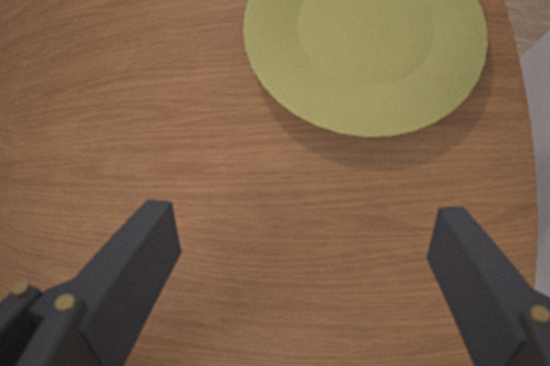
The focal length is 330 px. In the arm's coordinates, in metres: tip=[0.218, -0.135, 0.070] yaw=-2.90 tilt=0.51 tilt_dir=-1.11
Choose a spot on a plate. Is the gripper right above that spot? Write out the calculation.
Plate: at (365, 34)
Spot straight below the gripper: (330, 215)
Error right in the image ≈ 0.032 m
Error up in the image ≈ 0.161 m
Image right, in the arm's axes = (cos(yaw), sin(yaw)) = (cos(-2.90), sin(-2.90)) = (-0.971, -0.239)
Image up, in the arm's axes = (-sin(yaw), cos(yaw)) = (0.239, -0.971)
Move = error right · image right + error up · image up = 0.032 · (-0.971, -0.239) + 0.161 · (0.239, -0.971) = (0.007, -0.164) m
New position = tip + move = (0.218, -0.135) + (0.007, -0.164) = (0.225, -0.299) m
Length of the move = √(0.007² + (-0.164)²) = 0.164 m
Lined up (within 0.02 m)? 0.164 ≥ 0.02, so no
